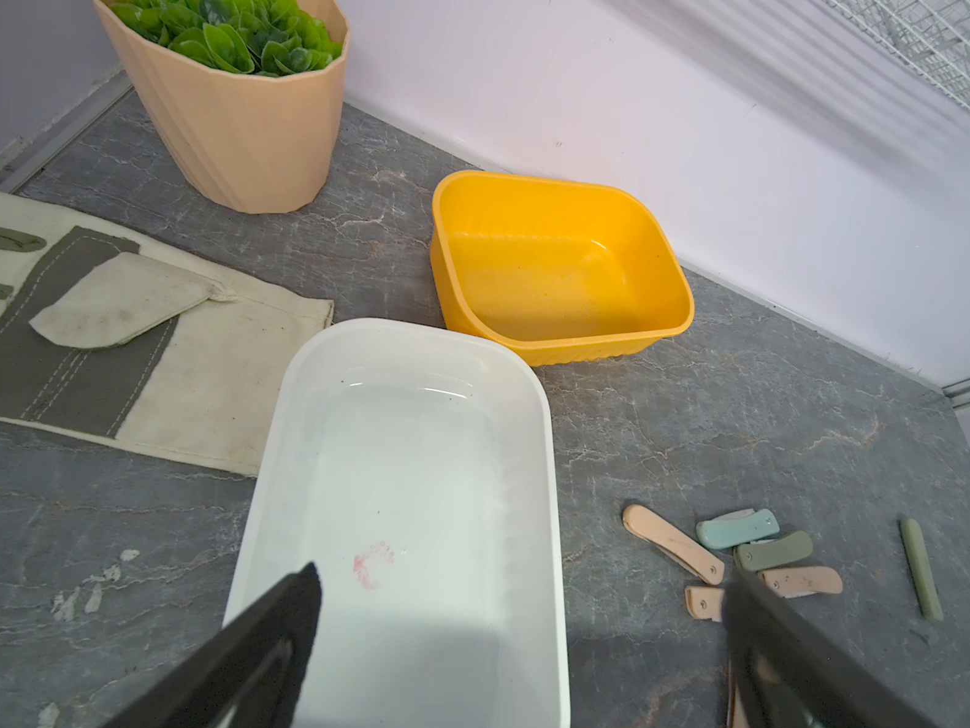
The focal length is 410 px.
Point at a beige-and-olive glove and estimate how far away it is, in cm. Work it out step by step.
Location: (105, 332)
Opposite edges: (74, 436), (128, 228)
Span in pixels = sqrt((128 - 74)**2 + (436 - 228)**2) = 215 px
Real span ~ 13.2 cm
Distance from the camera = focal length * real span / span in pixels = 410 * 13.2 / 215 = 25.2 cm
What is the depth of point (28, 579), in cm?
20.5
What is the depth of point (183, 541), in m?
0.233
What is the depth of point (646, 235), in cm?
44.2
